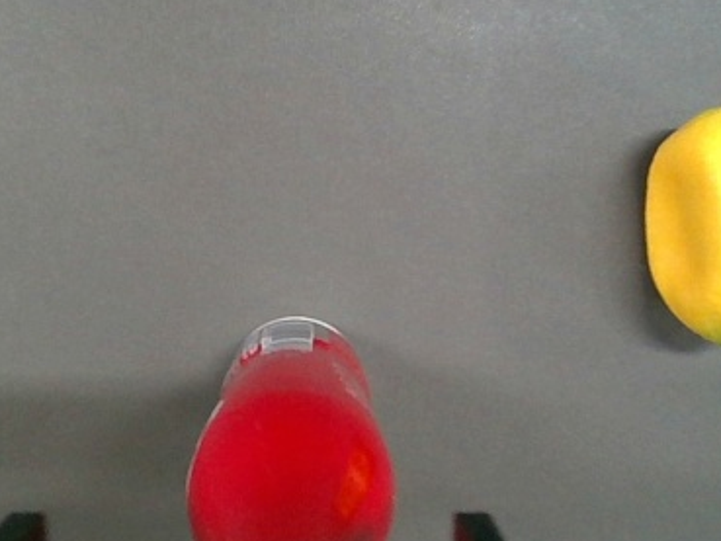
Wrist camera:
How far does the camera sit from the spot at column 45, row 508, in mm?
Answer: I'd say 285 mm.
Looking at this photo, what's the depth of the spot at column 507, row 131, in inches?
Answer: Roughly 11.5 in from the viewpoint.
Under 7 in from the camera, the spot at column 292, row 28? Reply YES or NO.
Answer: NO
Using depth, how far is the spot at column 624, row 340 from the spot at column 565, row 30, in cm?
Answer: approx 12.1 cm
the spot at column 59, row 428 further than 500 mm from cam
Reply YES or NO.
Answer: NO
